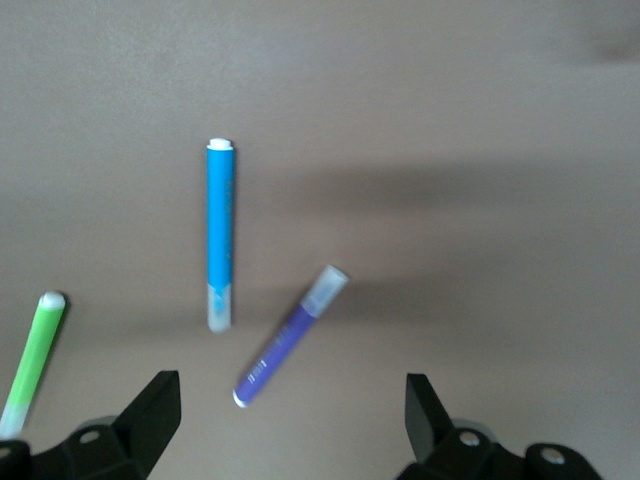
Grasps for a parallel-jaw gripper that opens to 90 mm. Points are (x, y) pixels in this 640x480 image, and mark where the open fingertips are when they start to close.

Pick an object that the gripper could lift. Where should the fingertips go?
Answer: [[192, 238], [249, 242]]

